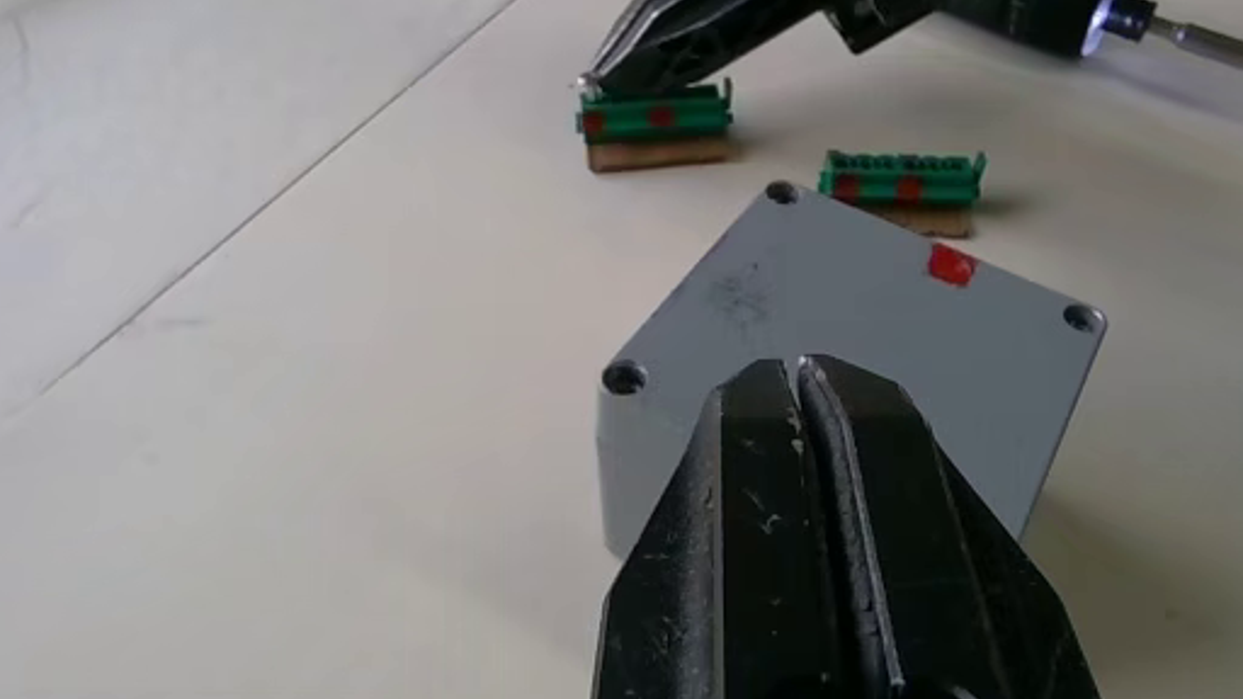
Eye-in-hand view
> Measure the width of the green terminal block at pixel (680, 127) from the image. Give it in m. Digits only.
0.021
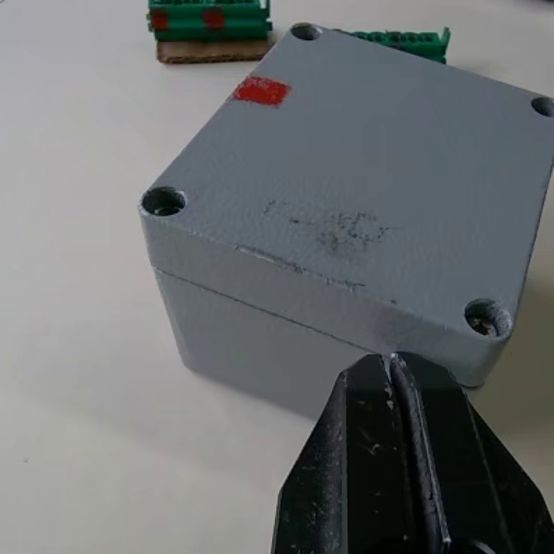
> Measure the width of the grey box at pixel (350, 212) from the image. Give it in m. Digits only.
0.072
